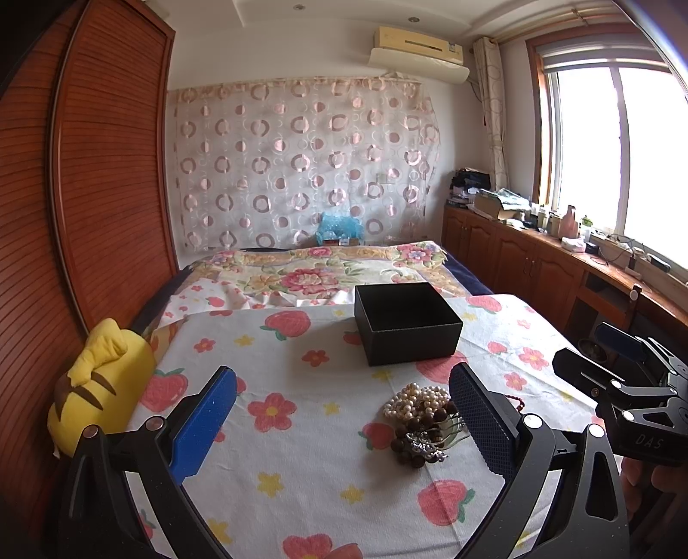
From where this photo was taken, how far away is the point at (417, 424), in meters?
Roughly 0.227 m.

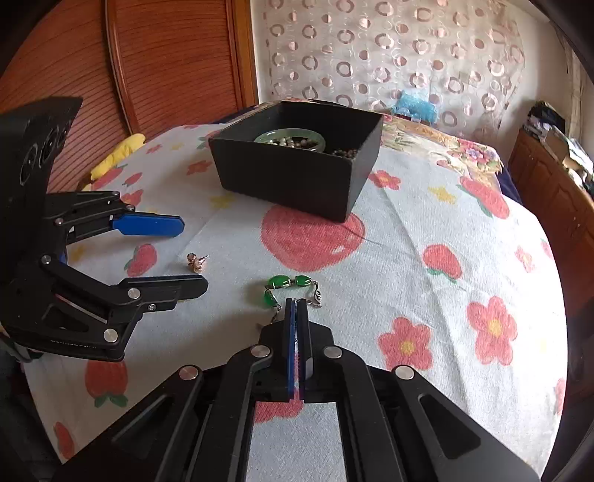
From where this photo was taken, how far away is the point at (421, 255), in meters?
Roughly 0.152 m.

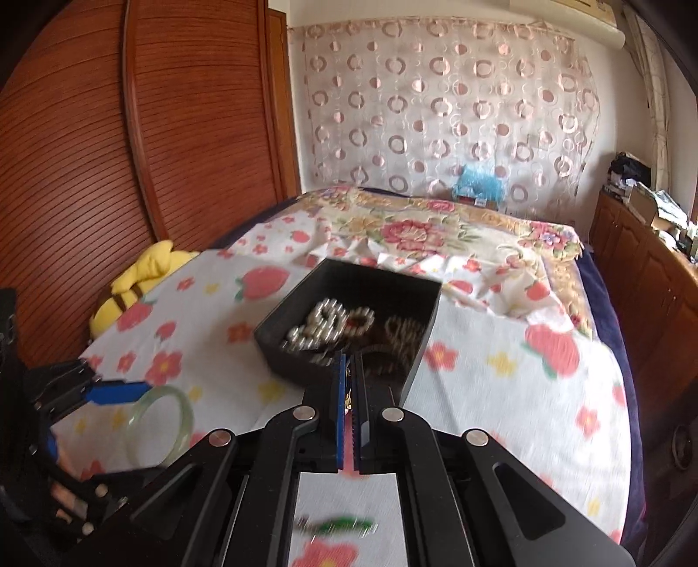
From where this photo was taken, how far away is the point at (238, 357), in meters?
Roughly 0.259 m.

